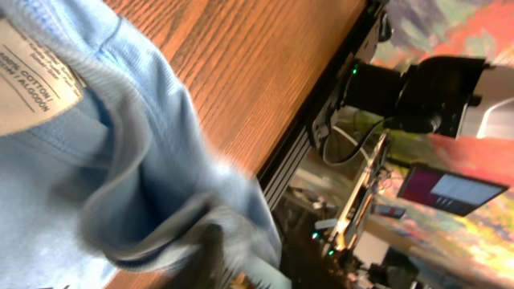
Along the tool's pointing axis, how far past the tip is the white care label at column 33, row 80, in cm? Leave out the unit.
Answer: 3
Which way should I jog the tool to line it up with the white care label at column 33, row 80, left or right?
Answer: left
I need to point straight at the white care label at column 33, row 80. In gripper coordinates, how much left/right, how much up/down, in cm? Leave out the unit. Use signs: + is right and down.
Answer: (-9, -5)
